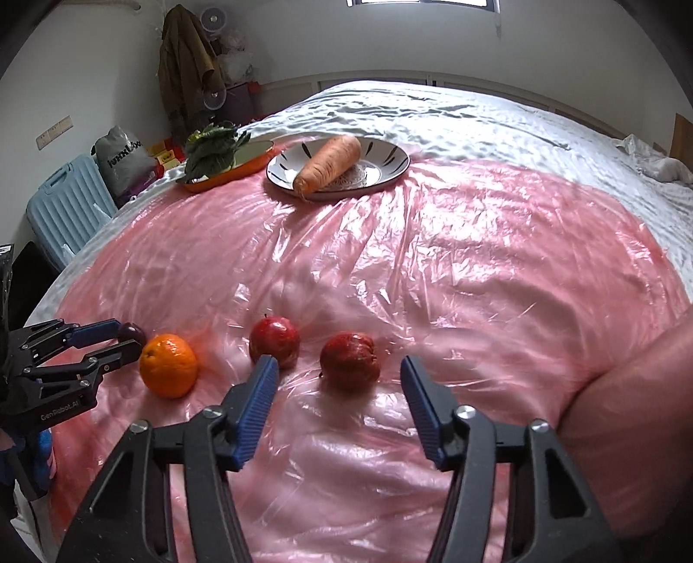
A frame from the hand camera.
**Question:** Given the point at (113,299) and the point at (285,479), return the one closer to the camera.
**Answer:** point at (285,479)

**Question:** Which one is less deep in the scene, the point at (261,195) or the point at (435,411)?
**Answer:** point at (435,411)

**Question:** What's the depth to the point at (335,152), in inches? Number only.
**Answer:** 11.8

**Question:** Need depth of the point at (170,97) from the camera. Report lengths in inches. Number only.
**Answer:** 41.2

